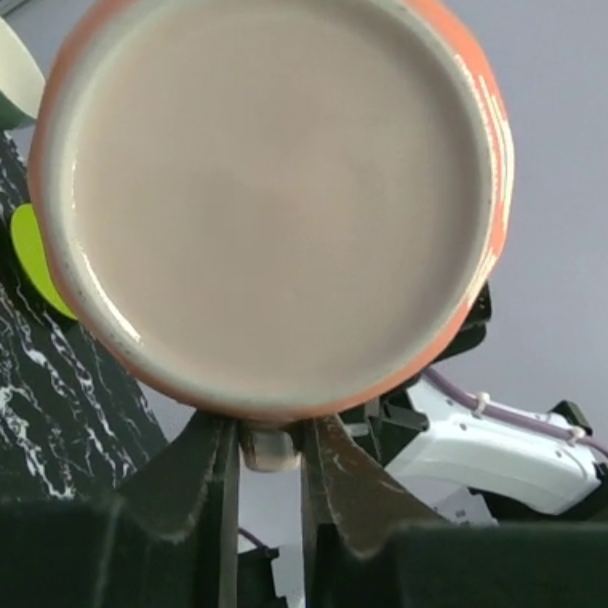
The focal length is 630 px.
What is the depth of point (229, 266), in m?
0.103
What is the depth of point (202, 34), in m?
0.093
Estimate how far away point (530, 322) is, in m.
0.811
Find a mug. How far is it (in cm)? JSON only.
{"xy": [122, 125], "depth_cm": 9.7}
